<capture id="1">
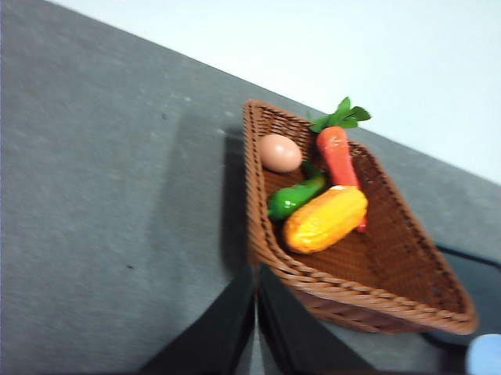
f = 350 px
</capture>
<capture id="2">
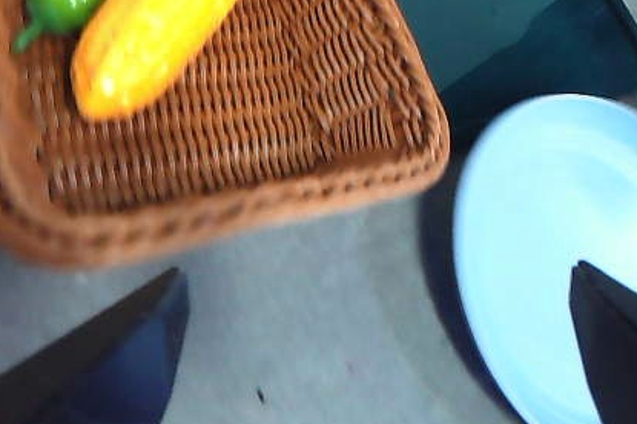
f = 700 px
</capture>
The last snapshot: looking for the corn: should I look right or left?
Left.

